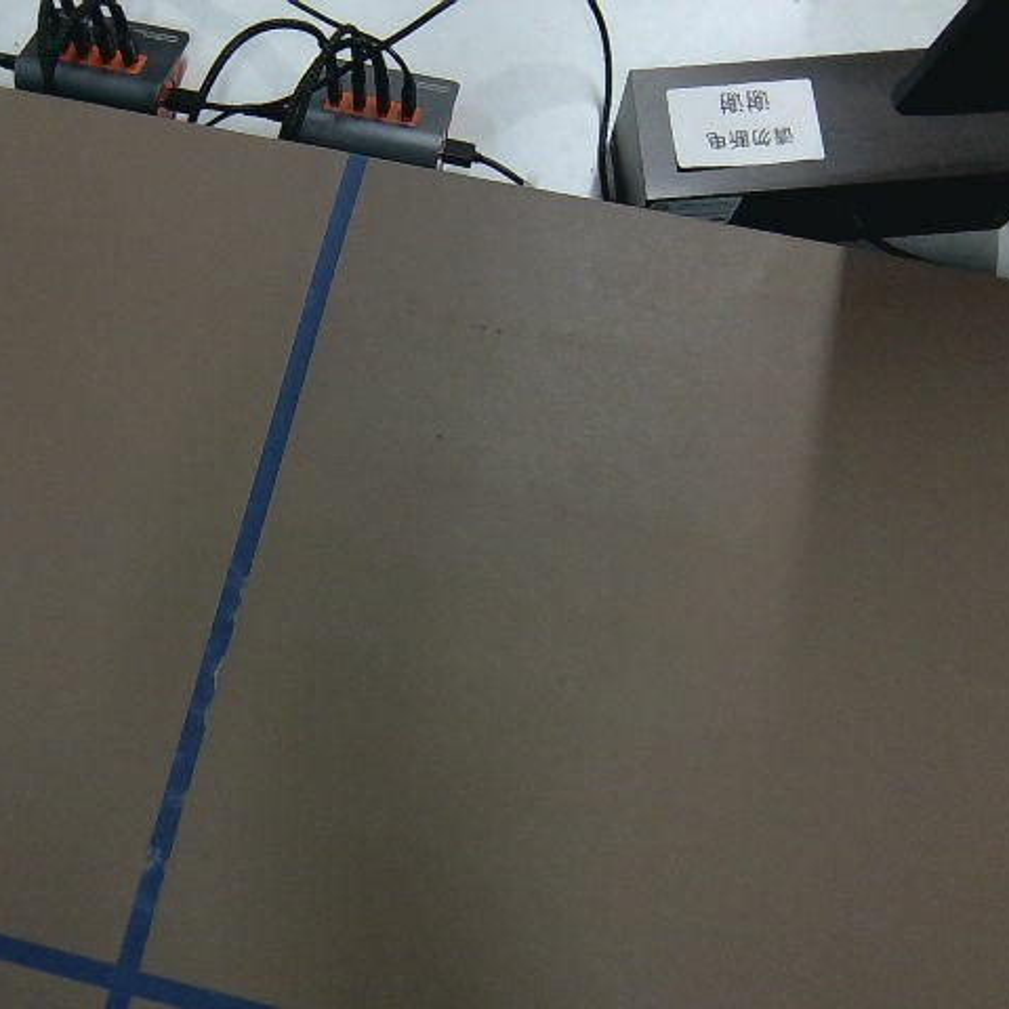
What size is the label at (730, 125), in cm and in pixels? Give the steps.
Actual size ≈ 7.8 cm
Endpoints: (674, 131), (816, 118)
Apparent size = √((816 - 674)² + (131 - 118)²) = 143 px
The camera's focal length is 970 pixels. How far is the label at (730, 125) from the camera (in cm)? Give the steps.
Distance from the camera = focal length × actual size / apparent size = 970 × 7.8 / 143 = 52.9 cm
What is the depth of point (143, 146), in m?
0.501
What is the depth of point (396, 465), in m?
0.461
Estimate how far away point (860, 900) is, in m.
0.415
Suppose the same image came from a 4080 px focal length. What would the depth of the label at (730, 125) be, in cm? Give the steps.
Distance from the camera = focal length × actual size / apparent size = 4080 × 7.8 / 143 = 222.5 cm
